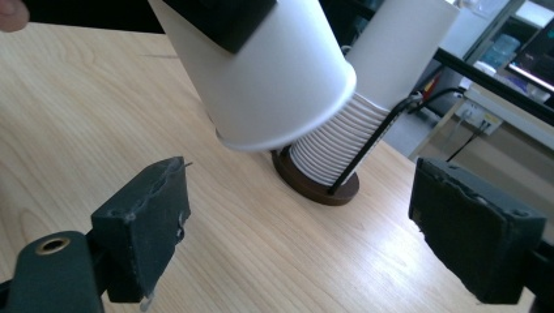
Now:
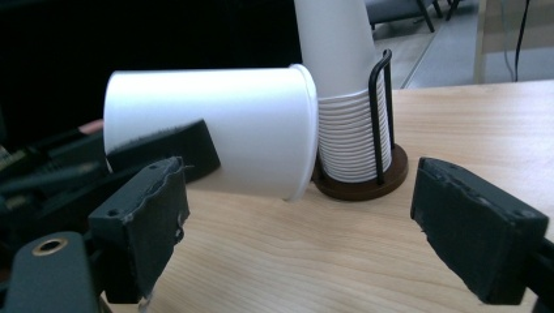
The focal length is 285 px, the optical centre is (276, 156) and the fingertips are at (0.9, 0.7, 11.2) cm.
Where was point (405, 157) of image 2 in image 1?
[358, 186]
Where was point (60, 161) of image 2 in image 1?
out of view
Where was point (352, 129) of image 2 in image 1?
[348, 133]
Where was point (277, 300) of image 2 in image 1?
[193, 240]
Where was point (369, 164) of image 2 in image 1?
[333, 172]
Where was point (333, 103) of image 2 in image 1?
[357, 101]
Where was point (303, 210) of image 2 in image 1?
[250, 171]
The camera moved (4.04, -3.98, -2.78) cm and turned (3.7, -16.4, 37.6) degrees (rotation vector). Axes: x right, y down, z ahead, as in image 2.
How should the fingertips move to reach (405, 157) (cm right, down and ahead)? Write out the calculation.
In image 1: (358, 186)
Lens distortion: small
Corrected for the turn = (358, 186) rotated by (-3.7, 16.4, -37.6) degrees = (459, 116)
Shift in x = 459 - 405 = 54 px
Pixels from centre = 459 - 276 = 183 px
Depth = (focal length × move right - pixels from centre × move ahead) / shift = (285 × 4.04 - 183 × (-2.78)) / 54 = (1151.4 - (-508.74)) / 54 = 1660.14 / 54 = 30.7 cm
Right of the camera = (x - centre x) × depth / focal length = (405 - 276) × 30.7 / 285 = 13.9 cm
Down from the camera = (y - centre y) × depth / focal length = (157 - 156) × 30.7 / 285 = 0.1 cm
Offset = (right, down, depth) - fingertips = (13.9, 0.1, 30.7) - (0.9, 0.7, 11.2) = (13.0, -0.6, 19.5) cm
Between the fingers? no
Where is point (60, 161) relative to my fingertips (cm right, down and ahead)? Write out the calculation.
In image 1: out of view, so can't triangulate
Estimated depth ≈ 14.8 cm
Right of the camera = (x - centre x) × depth / focal length = (60 - 276) × 14.8 / 285 = -11.2 cm
Down from the camera = (y - centre y) × depth / focal length = (161 - 156) × 14.8 / 285 = 0.3 cm
Offset = (right, down, depth) - fingertips = (-11.2, 0.3, 14.8) - (0.9, 0.7, 11.2) = (-12.1, -0.4, 3.6) cm
Between the fingers? no
